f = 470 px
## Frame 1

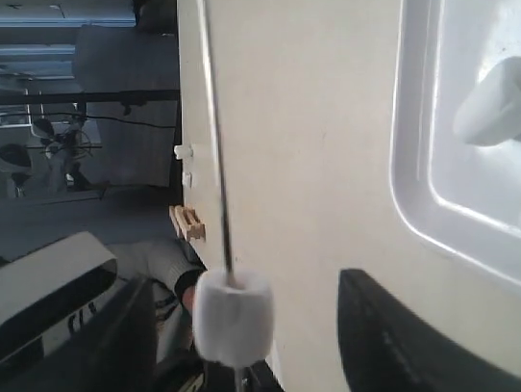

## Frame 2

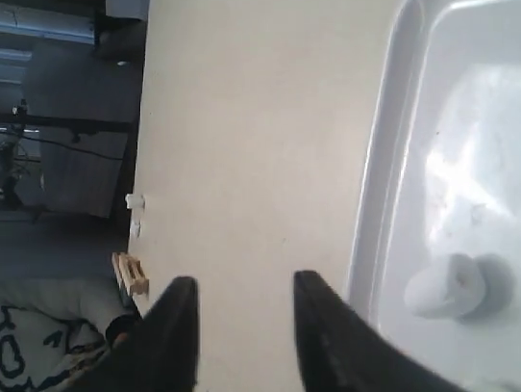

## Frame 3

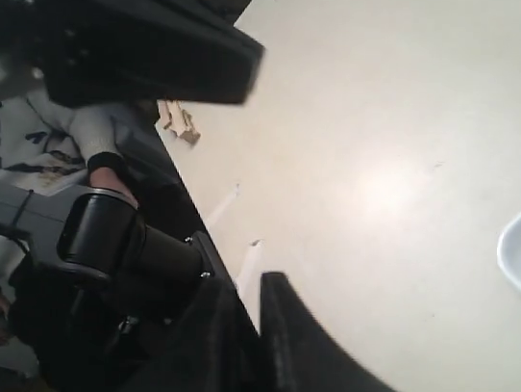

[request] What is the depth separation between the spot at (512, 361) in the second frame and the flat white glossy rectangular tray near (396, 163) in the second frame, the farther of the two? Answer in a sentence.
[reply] The depth offset of the flat white glossy rectangular tray near (396, 163) in the second frame relative to the spot at (512, 361) in the second frame is 2.3 inches.
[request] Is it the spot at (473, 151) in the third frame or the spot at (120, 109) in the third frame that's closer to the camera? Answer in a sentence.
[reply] Of the spot at (473, 151) in the third frame and the spot at (120, 109) in the third frame, the one in front from the camera's view is the spot at (473, 151) in the third frame.
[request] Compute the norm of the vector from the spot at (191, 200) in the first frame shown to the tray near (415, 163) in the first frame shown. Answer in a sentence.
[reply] Going straight from the spot at (191, 200) in the first frame shown to the tray near (415, 163) in the first frame shown covers 25.1 inches.
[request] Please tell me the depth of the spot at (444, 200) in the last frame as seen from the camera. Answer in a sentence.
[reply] The spot at (444, 200) in the last frame is at a depth of 15.8 inches.
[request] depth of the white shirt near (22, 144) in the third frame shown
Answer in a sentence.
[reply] The depth of the white shirt near (22, 144) in the third frame shown is 46.7 inches.
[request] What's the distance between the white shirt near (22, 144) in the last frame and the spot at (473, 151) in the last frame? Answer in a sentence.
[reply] The distance from the white shirt near (22, 144) in the last frame to the spot at (473, 151) in the last frame is 43.7 inches.
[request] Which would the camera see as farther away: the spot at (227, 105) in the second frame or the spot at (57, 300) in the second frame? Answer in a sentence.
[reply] Between the spot at (227, 105) in the second frame and the spot at (57, 300) in the second frame, the one lying at greater depth is the spot at (57, 300) in the second frame.
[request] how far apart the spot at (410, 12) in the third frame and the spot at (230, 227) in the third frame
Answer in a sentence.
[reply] The spot at (410, 12) in the third frame and the spot at (230, 227) in the third frame are 12.9 inches apart.
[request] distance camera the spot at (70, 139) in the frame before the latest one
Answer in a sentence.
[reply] The depth of the spot at (70, 139) in the frame before the latest one is 63.3 inches.
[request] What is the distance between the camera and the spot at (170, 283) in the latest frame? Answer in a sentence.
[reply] The spot at (170, 283) in the latest frame lies at roughly 20.6 inches from the camera.
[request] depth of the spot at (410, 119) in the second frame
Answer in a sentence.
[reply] The spot at (410, 119) in the second frame lies at roughly 9.1 inches from the camera.
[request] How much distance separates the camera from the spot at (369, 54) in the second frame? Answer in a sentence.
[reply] The picture puts the spot at (369, 54) in the second frame at a depth of 10.4 inches.
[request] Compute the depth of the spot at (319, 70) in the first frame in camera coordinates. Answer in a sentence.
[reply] The picture puts the spot at (319, 70) in the first frame at a depth of 12.5 inches.
